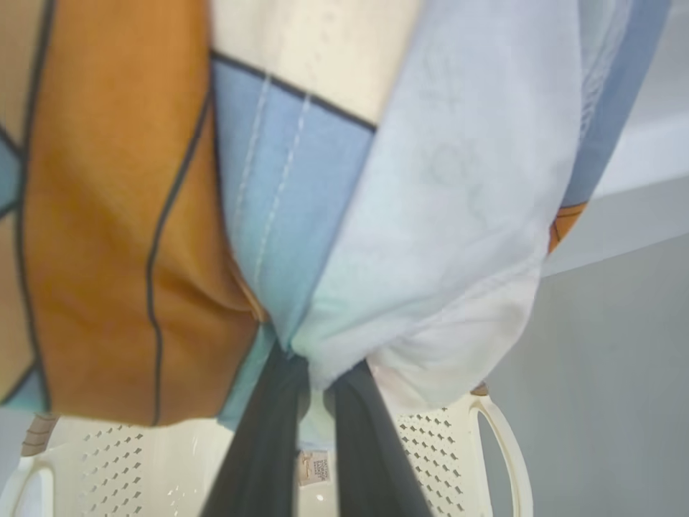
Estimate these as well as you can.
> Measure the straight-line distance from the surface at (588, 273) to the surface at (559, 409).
The distance of the surface at (588, 273) from the surface at (559, 409) is about 166 millimetres.
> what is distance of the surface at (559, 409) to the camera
Seen from the camera, the surface at (559, 409) lies at a depth of 395 millimetres.
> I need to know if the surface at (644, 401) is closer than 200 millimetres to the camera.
No
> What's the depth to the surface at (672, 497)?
From the lens, the surface at (672, 497) is about 394 millimetres away.
